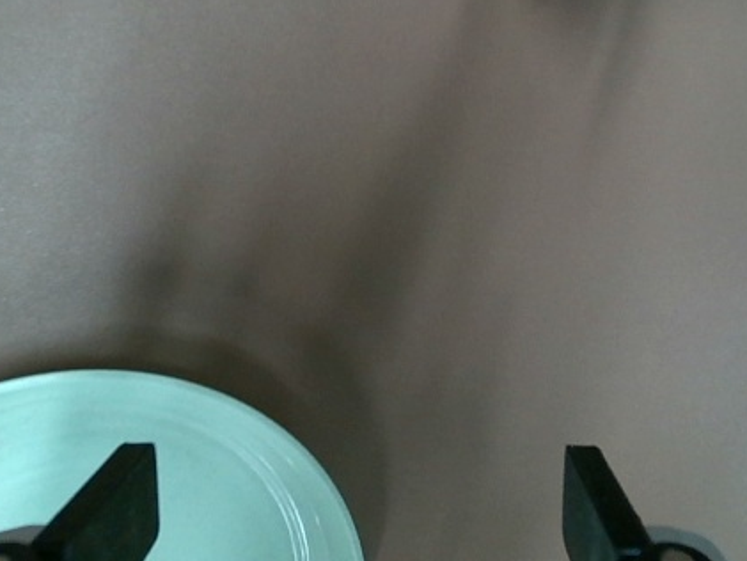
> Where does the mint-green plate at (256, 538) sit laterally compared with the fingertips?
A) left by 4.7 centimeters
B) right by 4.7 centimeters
A) left by 4.7 centimeters
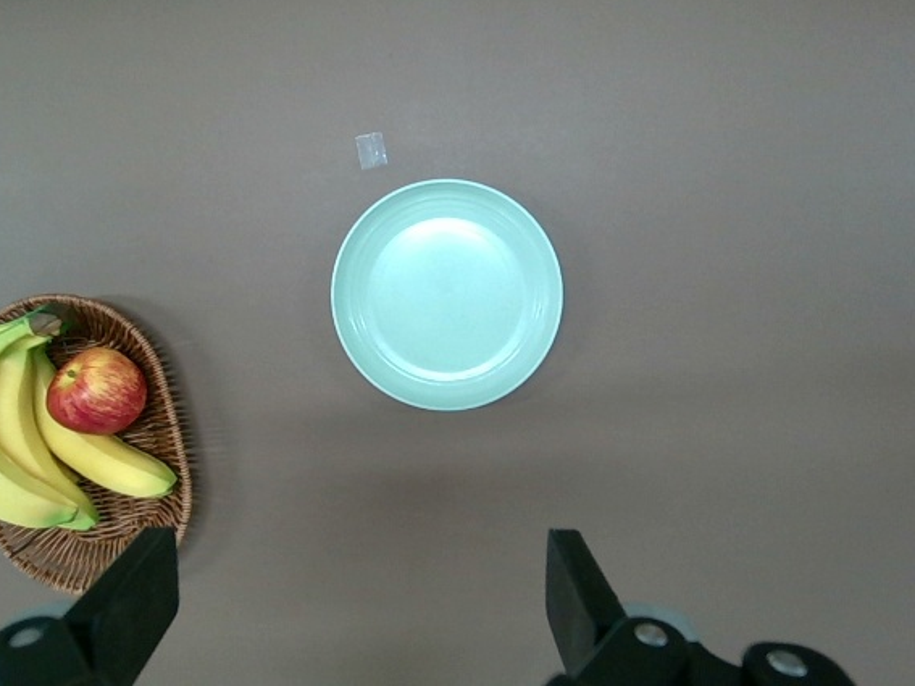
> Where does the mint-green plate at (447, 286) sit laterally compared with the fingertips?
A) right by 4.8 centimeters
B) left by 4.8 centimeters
A) right by 4.8 centimeters
